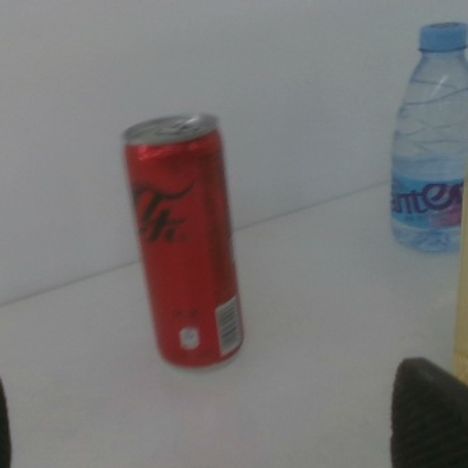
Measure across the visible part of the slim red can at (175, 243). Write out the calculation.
Physical size ~ 5.0 cm
Opposite edges: (140, 247), (230, 237)
Size in the image = sqrt((230 - 140)**2 + (247 - 237)**2) = 91 px
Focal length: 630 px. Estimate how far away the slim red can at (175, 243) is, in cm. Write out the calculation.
Depth = focal length * physical size / size in the image = 630 * 5.0 / 91 = 34.6 cm
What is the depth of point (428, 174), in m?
0.46
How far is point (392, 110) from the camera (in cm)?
59.6
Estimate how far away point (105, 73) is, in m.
0.48
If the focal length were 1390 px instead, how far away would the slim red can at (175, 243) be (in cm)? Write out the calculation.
Depth = focal length * physical size / size in the image = 1390 * 5.0 / 91 = 76.4 cm
